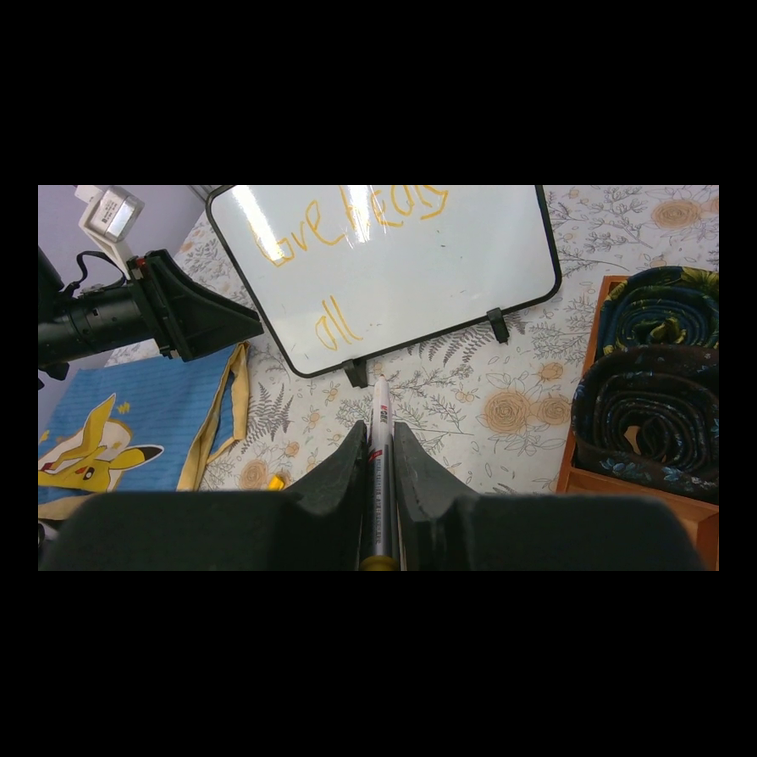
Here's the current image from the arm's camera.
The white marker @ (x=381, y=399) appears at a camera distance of 0.176 metres.
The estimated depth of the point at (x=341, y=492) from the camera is 0.077 metres.
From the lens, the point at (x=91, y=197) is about 0.313 metres away.
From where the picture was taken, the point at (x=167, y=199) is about 0.817 metres away.
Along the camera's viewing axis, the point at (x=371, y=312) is 0.381 metres out.
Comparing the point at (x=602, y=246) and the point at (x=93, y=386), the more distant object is the point at (x=93, y=386).
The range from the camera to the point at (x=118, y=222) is 0.319 metres.
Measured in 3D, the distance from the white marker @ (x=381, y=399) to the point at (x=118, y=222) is 0.304 metres.
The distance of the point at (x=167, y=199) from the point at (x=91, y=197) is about 0.604 metres.
